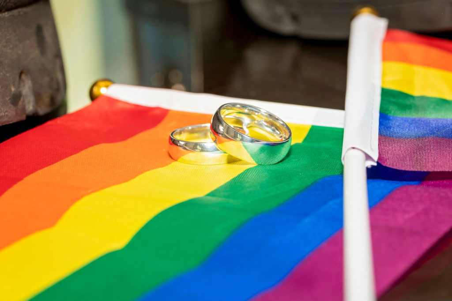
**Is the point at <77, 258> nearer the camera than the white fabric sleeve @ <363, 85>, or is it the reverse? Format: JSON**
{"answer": "point at <77, 258>"}

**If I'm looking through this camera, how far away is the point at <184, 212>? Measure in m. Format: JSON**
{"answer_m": 0.143}

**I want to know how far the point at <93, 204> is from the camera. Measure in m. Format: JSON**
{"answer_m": 0.147}

